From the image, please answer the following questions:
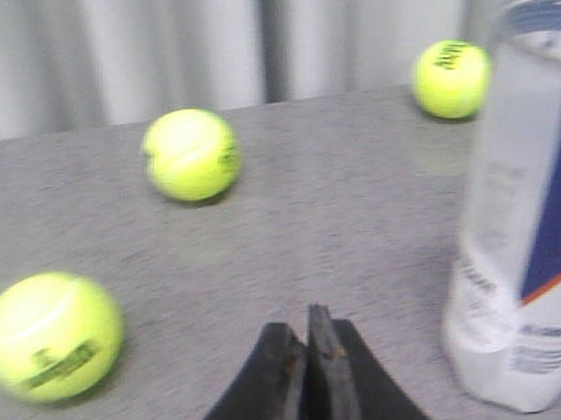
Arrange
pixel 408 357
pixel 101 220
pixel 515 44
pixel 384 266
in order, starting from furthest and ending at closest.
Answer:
pixel 101 220 > pixel 384 266 > pixel 408 357 > pixel 515 44

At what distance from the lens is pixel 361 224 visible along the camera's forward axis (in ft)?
1.586

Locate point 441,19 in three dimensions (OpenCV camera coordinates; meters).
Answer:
(0.155, -0.183, 0.640)

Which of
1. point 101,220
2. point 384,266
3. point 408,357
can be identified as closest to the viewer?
point 408,357

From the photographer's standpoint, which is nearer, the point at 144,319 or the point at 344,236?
the point at 144,319

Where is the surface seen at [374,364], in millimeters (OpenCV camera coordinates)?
(14, 23, 101)

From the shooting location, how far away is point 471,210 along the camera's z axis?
0.299 meters

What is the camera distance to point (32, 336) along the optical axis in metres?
0.336

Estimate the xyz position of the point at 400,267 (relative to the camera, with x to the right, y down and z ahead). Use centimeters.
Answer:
(8.0, 3.9, 44.5)

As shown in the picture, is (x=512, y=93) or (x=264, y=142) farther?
(x=264, y=142)

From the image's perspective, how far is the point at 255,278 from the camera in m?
0.442

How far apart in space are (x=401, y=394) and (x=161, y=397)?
30.2cm

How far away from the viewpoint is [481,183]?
0.283 metres

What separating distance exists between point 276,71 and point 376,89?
0.097 meters

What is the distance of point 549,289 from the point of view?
28.9 centimetres

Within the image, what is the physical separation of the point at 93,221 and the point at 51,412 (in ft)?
0.534

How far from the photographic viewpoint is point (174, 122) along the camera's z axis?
479 mm

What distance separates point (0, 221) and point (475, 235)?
353 mm

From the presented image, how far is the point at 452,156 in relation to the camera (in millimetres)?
548

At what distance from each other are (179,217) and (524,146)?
11.64 inches

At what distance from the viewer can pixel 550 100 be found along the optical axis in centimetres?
23.7

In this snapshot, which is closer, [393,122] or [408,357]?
[408,357]

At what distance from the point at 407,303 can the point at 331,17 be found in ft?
0.988
